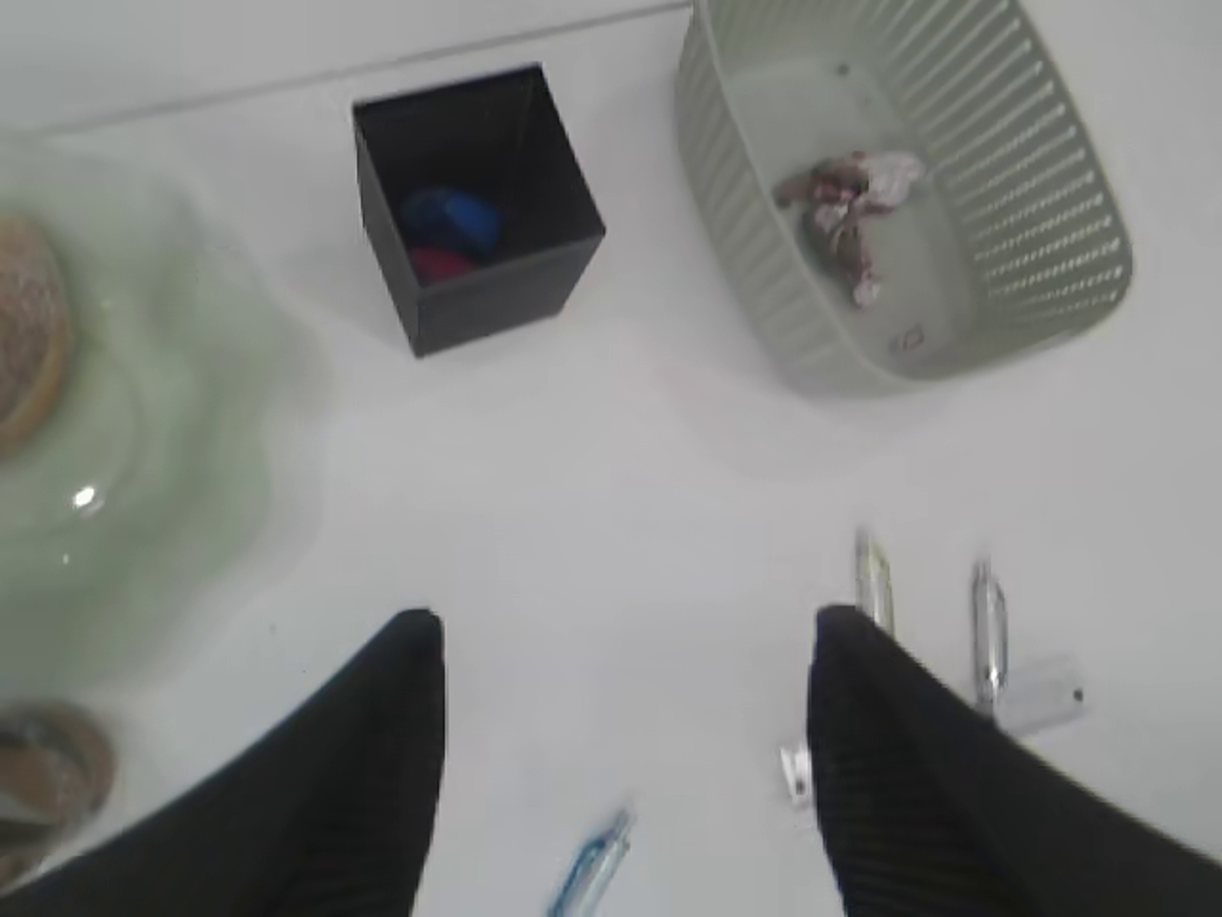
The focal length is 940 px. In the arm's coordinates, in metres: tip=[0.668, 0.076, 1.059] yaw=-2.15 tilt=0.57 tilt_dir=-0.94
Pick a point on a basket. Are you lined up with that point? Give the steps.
Basket: pixel (1003, 258)
Going straight down, the gripper lands at: (467, 609)
Offset right in the picture ≈ 0.255 m
Offset up in the picture ≈ 0.171 m
Picture right, in the arm's axes = (cos(yaw), sin(yaw)) = (cos(-2.15), sin(-2.15)) = (-0.547, -0.837)
Picture up, in the arm's axes = (-sin(yaw), cos(yaw)) = (0.837, -0.547)
Move = offset right × picture right + offset up × picture up = 0.255 × (-0.547, -0.837) + 0.171 × (0.837, -0.547) = (0.004, -0.307) m
Target = tip + move = (0.668, 0.076) + (0.004, -0.307) = (0.672, -0.231) m
Distance to move = √(0.004² + (-0.307)²) = 0.307 m
Lined up (within 0.02 m)? 0.307 ≥ 0.02, so no
